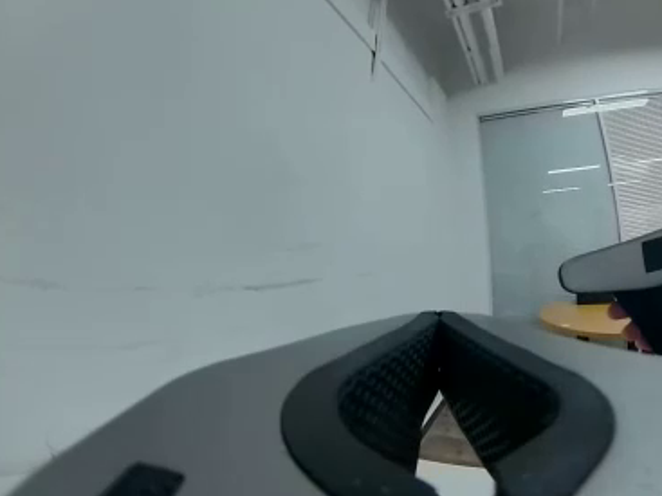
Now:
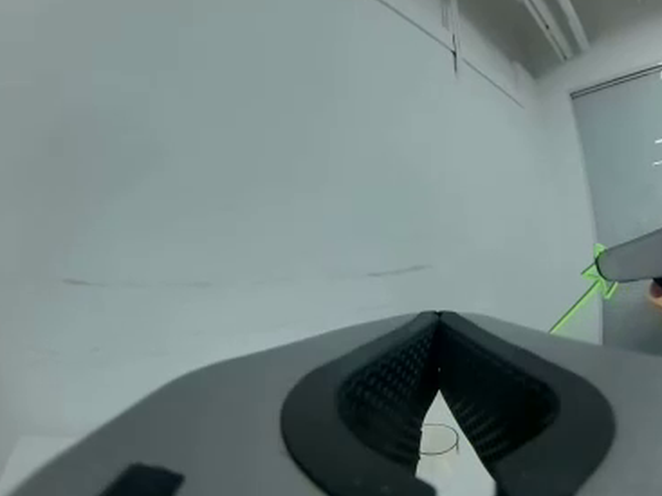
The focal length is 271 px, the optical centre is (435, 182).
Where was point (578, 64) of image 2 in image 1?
[490, 90]
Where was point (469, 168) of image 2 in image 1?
[370, 176]
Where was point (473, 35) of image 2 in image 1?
[396, 41]
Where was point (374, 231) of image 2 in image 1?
[253, 237]
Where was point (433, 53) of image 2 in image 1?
[356, 51]
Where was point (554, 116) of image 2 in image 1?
[461, 136]
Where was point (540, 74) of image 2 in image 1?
[452, 94]
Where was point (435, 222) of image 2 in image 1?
[326, 231]
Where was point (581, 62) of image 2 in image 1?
[493, 89]
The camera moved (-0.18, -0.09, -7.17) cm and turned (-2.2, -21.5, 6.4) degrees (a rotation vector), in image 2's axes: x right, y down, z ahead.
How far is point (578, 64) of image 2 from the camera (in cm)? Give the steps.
Match in image 1: (490, 90)
Lens distortion: too large to triangulate
Depth ≈ 213.2 cm
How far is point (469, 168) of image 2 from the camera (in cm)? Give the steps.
Match in image 1: (370, 176)
Lens distortion: small
Corrected for the turn = (370, 176) rotated by (2.2, 21.5, -6.4) degrees = (472, 167)
Disparity in x = 472 - 469 = 3 px, too small to triangulate
Depth ≈ 127.0 cm
